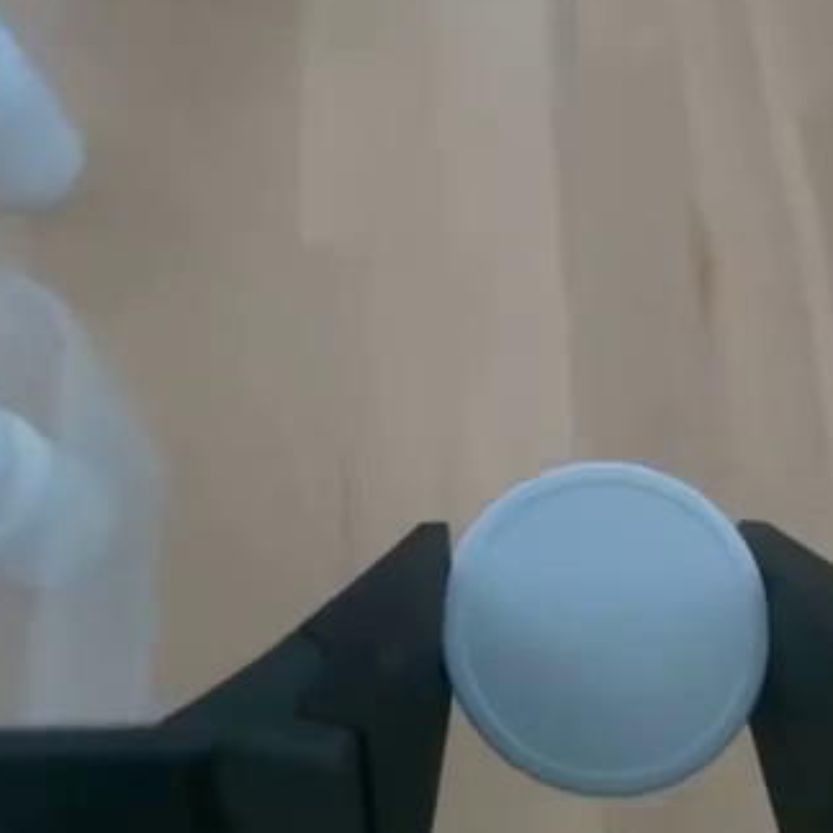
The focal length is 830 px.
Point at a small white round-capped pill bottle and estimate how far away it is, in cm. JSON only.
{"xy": [605, 626], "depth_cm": 8.9}
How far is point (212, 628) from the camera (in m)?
0.250
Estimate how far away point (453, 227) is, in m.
0.296
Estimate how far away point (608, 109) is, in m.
0.313
